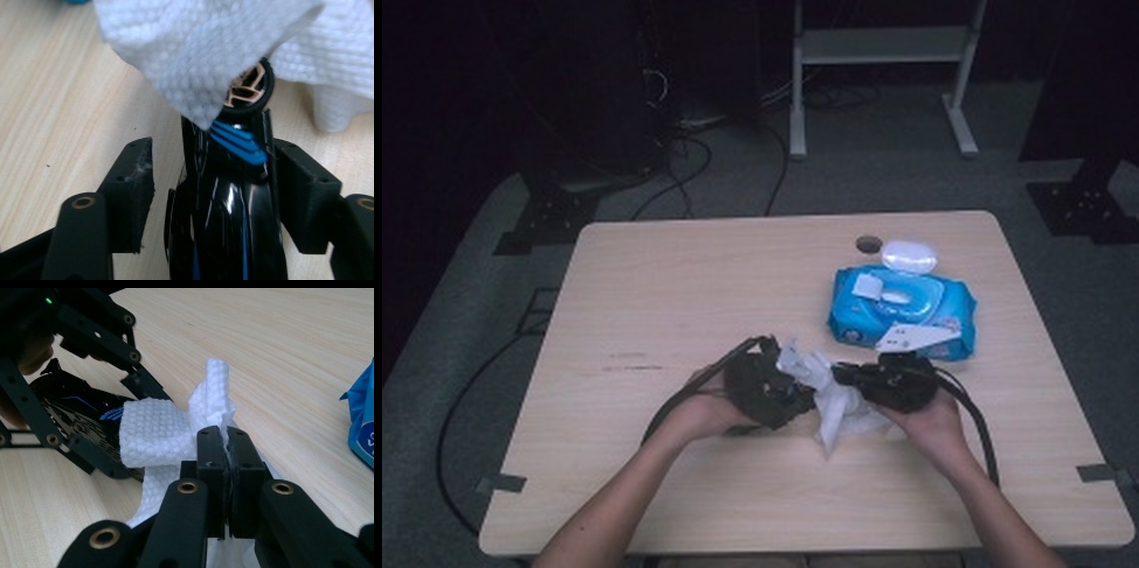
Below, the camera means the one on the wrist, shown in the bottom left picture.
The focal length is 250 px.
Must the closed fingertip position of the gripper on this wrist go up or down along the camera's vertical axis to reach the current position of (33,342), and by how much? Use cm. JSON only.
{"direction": "up", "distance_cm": 5.3}

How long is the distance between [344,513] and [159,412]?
122mm

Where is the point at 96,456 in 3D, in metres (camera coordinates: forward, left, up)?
(0.145, 0.051, -0.016)

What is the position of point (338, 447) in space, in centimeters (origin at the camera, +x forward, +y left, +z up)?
(17.5, -10.7, -1.4)

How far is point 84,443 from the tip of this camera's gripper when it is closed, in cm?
7.4

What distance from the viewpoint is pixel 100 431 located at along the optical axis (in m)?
0.159

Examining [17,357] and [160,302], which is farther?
[160,302]

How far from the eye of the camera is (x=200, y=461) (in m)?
0.077

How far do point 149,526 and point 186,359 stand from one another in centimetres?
24.1

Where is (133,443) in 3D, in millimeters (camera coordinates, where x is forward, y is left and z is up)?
(103, 21, -6)

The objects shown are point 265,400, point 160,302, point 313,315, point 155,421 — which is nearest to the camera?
point 155,421

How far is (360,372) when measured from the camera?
0.222m

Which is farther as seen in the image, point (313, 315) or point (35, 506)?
point (313, 315)

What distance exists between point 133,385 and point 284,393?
13.2cm

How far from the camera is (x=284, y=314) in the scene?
1.038 ft

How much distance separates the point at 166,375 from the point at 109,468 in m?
0.145

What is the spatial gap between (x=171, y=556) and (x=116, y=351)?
5.09 inches

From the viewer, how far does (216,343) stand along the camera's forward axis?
0.296 metres

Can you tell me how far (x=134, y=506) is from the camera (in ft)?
0.565

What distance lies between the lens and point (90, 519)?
0.562ft

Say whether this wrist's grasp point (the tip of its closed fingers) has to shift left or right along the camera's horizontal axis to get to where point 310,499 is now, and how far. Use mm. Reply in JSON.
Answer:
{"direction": "right", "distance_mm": 18}

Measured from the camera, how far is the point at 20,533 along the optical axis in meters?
0.173

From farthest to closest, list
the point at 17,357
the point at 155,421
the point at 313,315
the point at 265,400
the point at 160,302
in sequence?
1. the point at 160,302
2. the point at 313,315
3. the point at 265,400
4. the point at 17,357
5. the point at 155,421

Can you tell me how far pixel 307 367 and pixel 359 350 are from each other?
5.8 cm

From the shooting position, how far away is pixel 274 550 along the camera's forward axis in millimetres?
63

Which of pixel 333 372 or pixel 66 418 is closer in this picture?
pixel 66 418

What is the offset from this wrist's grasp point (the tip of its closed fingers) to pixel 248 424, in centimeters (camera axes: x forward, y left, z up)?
(9.2, -3.7, 1.0)
